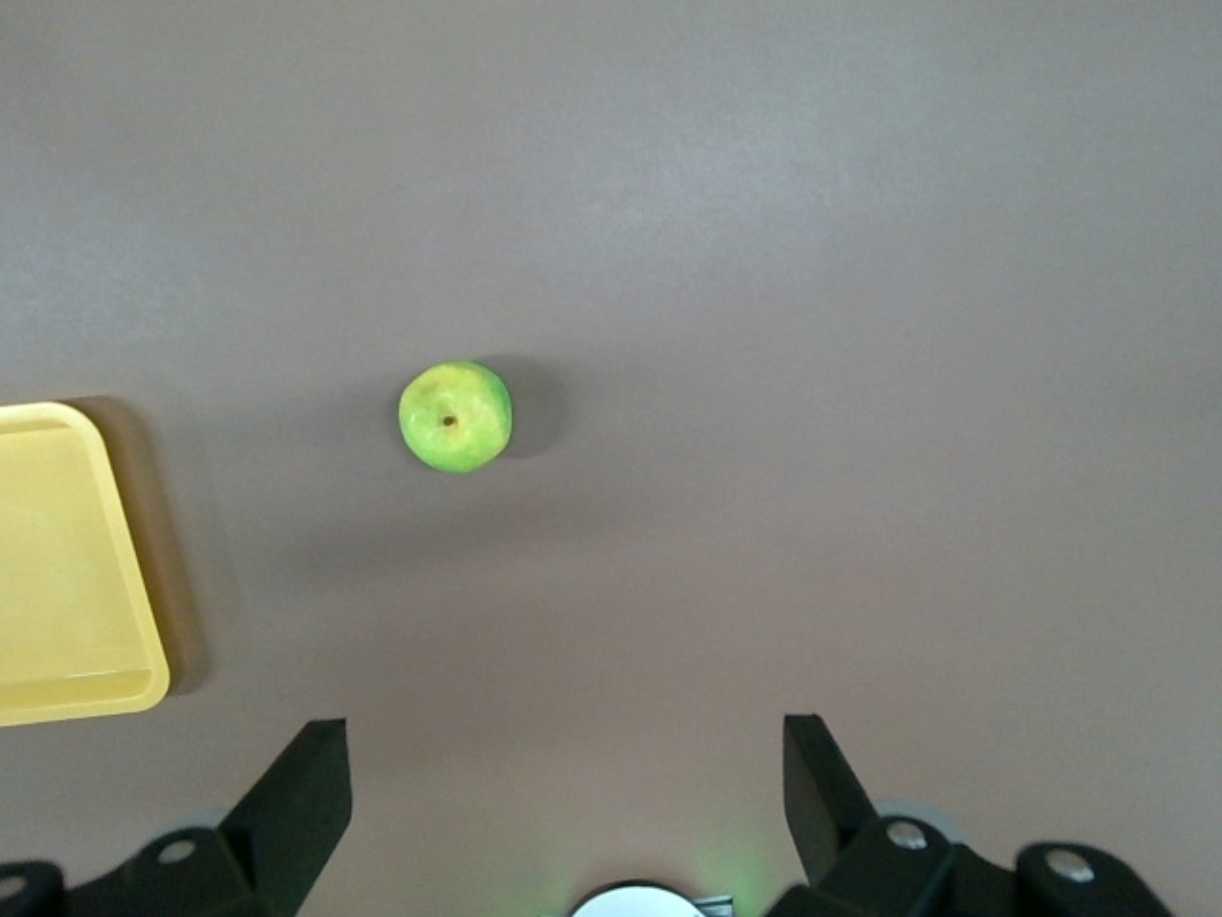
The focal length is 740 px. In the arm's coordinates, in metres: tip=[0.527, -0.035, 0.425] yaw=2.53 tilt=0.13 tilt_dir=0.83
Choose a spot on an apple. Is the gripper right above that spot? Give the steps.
Apple: pixel (453, 419)
Going straight down, the gripper lands at: (604, 405)
Offset right in the image ≈ -0.104 m
Offset up in the image ≈ 0.003 m
Image right, in the arm's axes = (cos(yaw), sin(yaw)) = (cos(2.53), sin(2.53)) = (-0.819, 0.574)
Image up, in the arm's axes = (-sin(yaw), cos(yaw)) = (-0.574, -0.819)
Move = offset right × image right + offset up × image up = -0.104 × (-0.819, 0.574) + 0.003 × (-0.574, -0.819) = (0.083, -0.062) m
New position = tip + move = (0.527, -0.035) + (0.083, -0.062) = (0.610, -0.097) m
Length of the move = √(0.083² + (-0.062)²) = 0.104 m
Lined up (within 0.02 m)? 0.104 ≥ 0.02, so no
